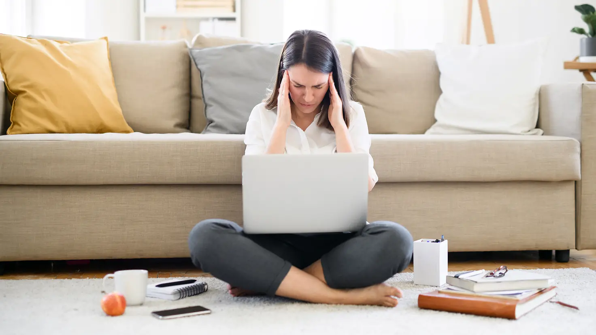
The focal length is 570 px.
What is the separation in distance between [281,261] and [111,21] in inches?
134

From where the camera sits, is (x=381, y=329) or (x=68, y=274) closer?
(x=381, y=329)

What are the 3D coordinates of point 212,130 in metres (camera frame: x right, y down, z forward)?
(-0.36, -0.16, 2.45)

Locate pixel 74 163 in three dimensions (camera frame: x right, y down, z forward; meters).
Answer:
(-0.75, -0.01, 1.93)

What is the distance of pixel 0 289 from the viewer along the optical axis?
1.73 meters

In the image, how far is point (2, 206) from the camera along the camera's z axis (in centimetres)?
195

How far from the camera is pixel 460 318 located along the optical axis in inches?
55.3

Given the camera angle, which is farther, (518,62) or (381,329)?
(518,62)

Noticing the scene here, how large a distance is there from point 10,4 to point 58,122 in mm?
1978

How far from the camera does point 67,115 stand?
2.30 m

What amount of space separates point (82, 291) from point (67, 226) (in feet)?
1.12

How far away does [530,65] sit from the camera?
2572 millimetres

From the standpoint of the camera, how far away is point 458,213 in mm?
2102

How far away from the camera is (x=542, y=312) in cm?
146

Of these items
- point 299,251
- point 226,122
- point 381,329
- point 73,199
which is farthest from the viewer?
point 226,122

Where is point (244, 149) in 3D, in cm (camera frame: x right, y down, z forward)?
(-19, -6, 199)

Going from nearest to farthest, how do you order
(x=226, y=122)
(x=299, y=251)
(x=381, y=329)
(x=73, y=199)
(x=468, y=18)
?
1. (x=381, y=329)
2. (x=299, y=251)
3. (x=73, y=199)
4. (x=226, y=122)
5. (x=468, y=18)

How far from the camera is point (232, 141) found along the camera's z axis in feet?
6.54

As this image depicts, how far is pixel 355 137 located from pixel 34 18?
3245 millimetres

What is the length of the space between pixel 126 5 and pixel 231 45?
211 centimetres

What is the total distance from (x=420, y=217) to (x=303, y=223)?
2.61ft

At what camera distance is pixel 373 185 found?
5.62 feet

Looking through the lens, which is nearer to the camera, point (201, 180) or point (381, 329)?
point (381, 329)
